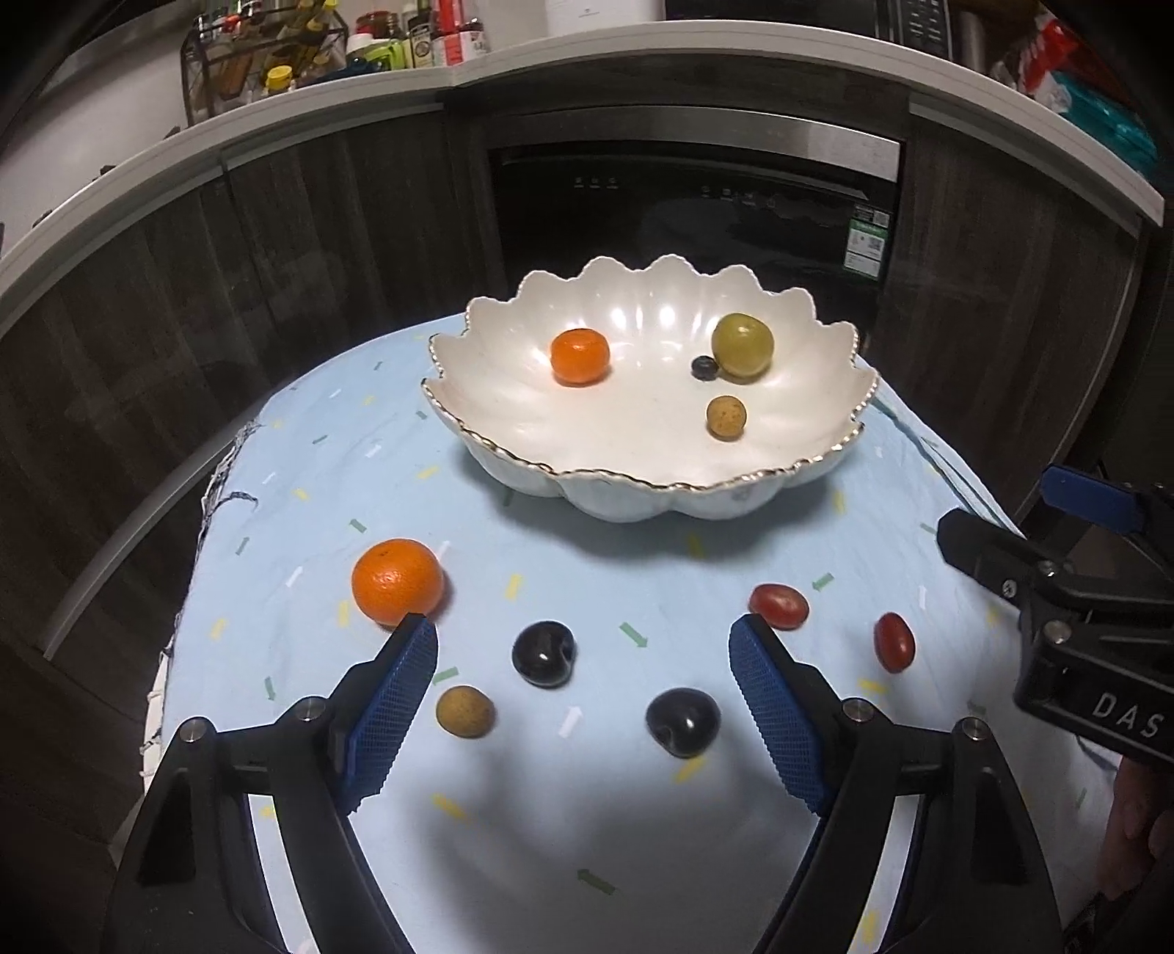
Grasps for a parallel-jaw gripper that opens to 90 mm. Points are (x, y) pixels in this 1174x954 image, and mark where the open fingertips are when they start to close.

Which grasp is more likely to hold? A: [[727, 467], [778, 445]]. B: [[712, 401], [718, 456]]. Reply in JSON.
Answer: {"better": "B", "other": "misses"}

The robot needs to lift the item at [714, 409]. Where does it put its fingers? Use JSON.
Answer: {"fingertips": [[689, 420], [759, 435]]}

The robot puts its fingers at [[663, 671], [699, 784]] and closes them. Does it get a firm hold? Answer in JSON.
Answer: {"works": true}

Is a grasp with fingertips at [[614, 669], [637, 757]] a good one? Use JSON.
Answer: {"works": false, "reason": "slips"}

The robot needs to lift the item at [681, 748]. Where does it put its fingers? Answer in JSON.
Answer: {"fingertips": [[627, 696], [734, 752]]}

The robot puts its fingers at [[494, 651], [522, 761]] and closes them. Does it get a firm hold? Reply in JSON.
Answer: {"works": false, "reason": "slips"}

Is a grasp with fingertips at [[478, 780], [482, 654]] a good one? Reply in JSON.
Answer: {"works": true}

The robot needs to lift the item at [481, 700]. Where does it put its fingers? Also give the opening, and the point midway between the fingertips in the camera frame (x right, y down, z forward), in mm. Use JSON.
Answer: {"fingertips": [[456, 670], [481, 764]], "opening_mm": 46, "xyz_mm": [-48, 91, 174]}

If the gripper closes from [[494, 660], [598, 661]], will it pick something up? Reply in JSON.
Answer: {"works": true}

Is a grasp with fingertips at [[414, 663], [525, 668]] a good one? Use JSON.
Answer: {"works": false, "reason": "finger_hits_object"}

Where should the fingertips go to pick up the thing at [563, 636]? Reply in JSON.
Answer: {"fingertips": [[528, 716], [563, 607]]}

